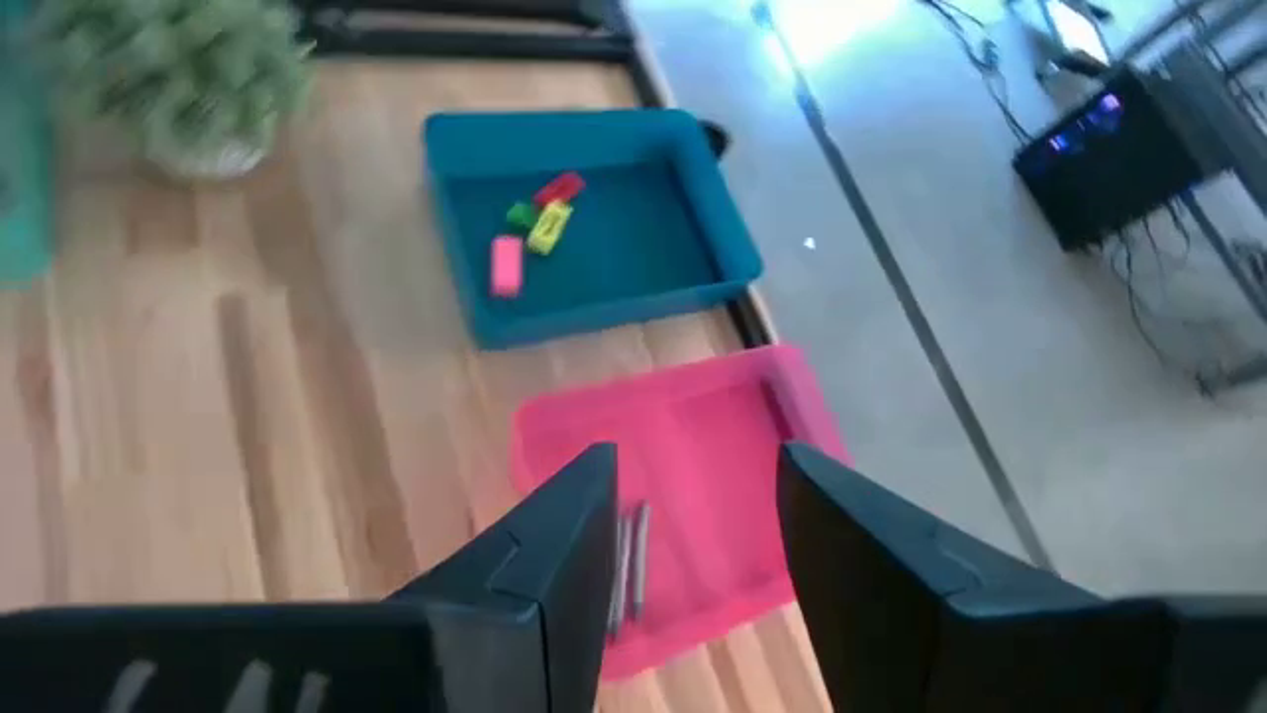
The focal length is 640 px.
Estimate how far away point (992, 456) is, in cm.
193.3
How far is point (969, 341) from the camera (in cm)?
211.2
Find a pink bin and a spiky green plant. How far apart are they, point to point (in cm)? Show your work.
Pink bin: pixel (697, 418), depth: about 55.3 cm
Spiky green plant: pixel (183, 68), depth: about 38.2 cm
Gap in the image plane: about 39.4 cm
Depth gap = 55.3 - 38.2 = 17.1 cm
Total distance = sqrt(gap in the image plane^2 + depth gap^2) = sqrt(39.4^2 + 17.1^2) = 43.0 cm
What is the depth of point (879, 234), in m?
2.165
